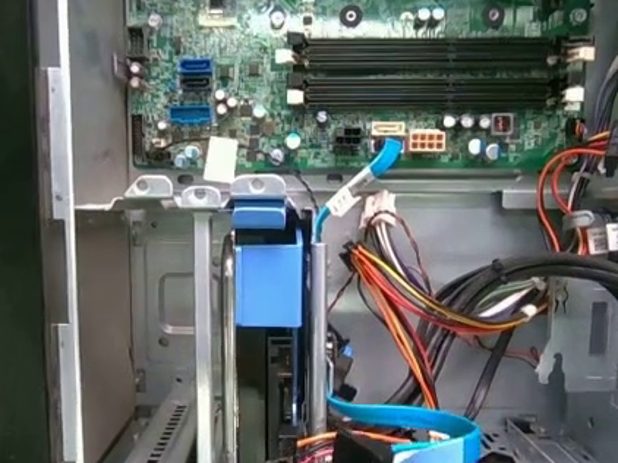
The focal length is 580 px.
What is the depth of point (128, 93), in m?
0.33
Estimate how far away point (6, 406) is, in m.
0.18
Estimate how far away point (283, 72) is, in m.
0.32
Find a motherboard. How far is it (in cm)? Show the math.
Pixel: (308, 37)
Edges: (128, 41), (586, 41)
Span in the image = 586 - 128 = 458 px
Real span: about 24.1 cm
Depth = focal length * real span / span in the image = 580 * 24.1 / 458 = 30.5 cm
